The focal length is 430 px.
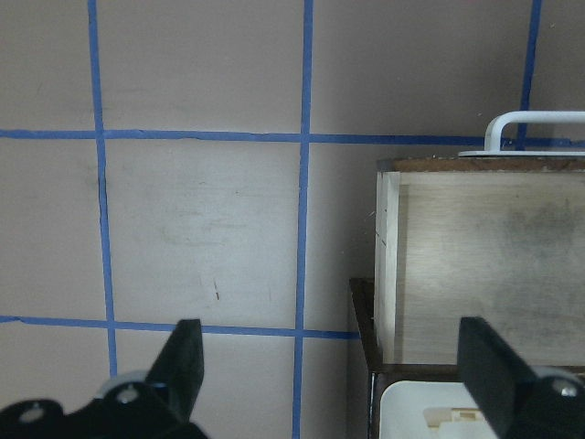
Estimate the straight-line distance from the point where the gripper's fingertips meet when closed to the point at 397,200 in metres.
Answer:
0.178

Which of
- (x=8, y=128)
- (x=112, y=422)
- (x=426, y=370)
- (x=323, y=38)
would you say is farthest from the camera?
(x=8, y=128)

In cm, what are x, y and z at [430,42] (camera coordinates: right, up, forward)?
(14.1, 18.9, 45.9)

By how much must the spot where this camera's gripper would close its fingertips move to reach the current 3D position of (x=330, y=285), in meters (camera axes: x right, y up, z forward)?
(0.025, -0.043, 0.353)

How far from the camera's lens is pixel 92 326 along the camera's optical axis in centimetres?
53.7

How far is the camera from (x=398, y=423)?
0.289m

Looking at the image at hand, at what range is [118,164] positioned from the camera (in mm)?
500

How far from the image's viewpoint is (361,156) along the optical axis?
48.4cm

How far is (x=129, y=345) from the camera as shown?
539 mm

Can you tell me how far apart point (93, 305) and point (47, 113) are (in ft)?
0.772

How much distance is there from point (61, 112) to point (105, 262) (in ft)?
0.603

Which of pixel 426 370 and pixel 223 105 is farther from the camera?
pixel 223 105

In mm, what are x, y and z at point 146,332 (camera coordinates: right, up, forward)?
(-192, -143, 535)

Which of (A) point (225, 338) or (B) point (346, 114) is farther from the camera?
(A) point (225, 338)

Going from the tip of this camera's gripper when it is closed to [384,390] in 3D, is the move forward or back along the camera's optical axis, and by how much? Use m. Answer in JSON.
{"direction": "forward", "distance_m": 0.144}

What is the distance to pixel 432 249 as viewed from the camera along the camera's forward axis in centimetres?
37.1

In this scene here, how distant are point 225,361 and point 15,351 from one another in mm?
274

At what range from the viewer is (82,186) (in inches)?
19.95

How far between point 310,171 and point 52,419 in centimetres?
41.5

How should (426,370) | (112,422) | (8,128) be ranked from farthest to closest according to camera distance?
(8,128) → (426,370) → (112,422)

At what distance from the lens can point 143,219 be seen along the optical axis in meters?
0.510

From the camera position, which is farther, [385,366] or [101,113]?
[101,113]

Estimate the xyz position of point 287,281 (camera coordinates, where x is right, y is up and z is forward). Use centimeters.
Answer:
(-1.5, -7.6, 51.4)

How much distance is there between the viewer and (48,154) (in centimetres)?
50.2

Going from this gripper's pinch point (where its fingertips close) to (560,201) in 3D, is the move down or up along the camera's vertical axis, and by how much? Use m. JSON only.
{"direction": "up", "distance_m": 0.053}

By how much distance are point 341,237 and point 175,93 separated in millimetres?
250

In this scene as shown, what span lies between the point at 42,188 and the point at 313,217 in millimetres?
325
